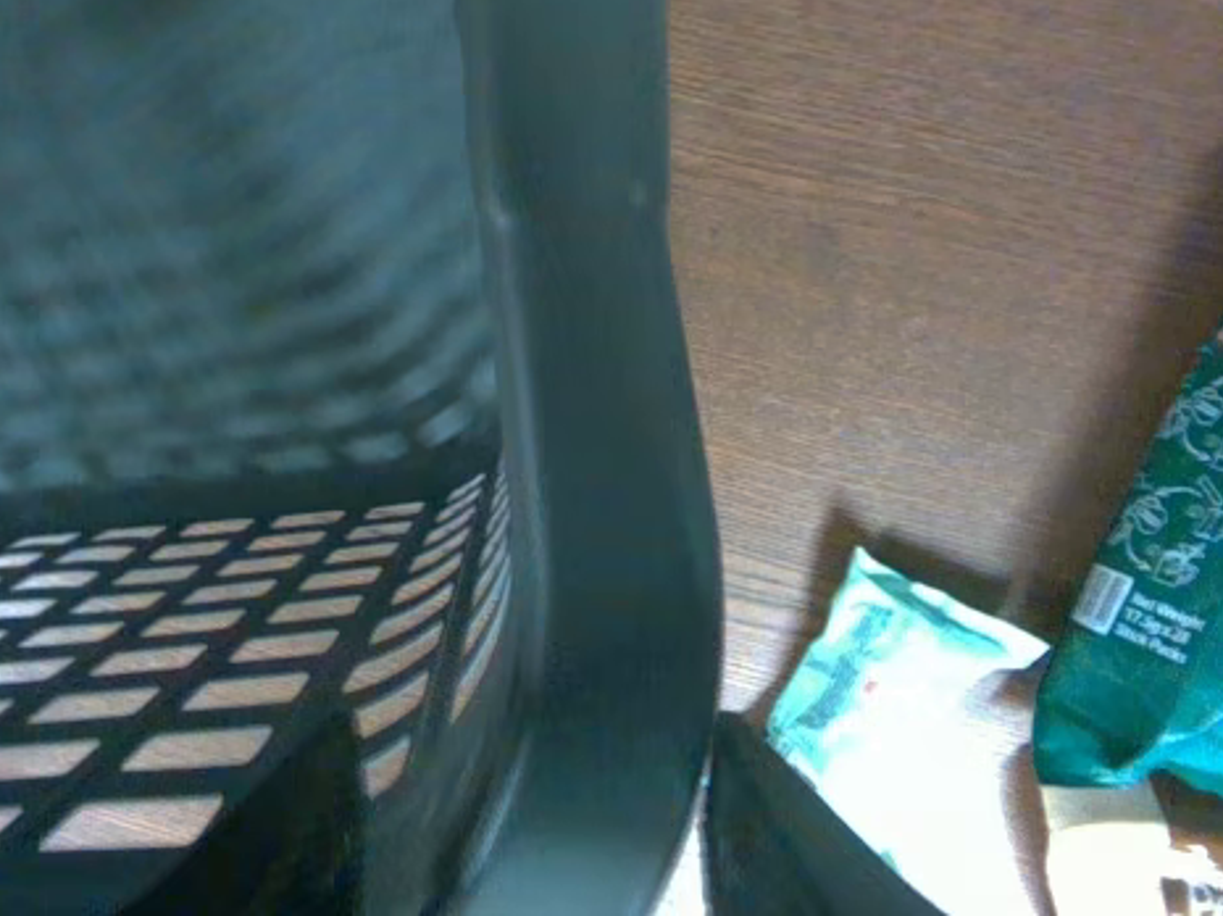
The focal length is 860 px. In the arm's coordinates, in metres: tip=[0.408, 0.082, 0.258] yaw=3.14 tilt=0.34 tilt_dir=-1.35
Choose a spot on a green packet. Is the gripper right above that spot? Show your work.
Green packet: at (1219, 661)
Going straight down, the gripper lands at: (588, 467)
Gap right in the image ≈ 0.210 m
Gap up in the image ≈ -0.056 m
Image right, in the arm's axes = (cos(yaw), sin(yaw)) = (cos(3.14), sin(3.14)) = (-1.000, 0.002)
Image up, in the arm's axes = (-sin(yaw), cos(yaw)) = (-0.002, -1.000)
Move = gap right × image right + gap up × image up = 0.210 × (-1.000, 0.002) + (-0.056) × (-0.002, -1.000) = (-0.210, 0.056) m
New position = tip + move = (0.408, 0.082) + (-0.210, 0.056) = (0.198, 0.138) m
Length of the move = √((-0.210)² + 0.056²) = 0.217 m
Lined up (within 0.02 m)? 0.217 ≥ 0.02, so no
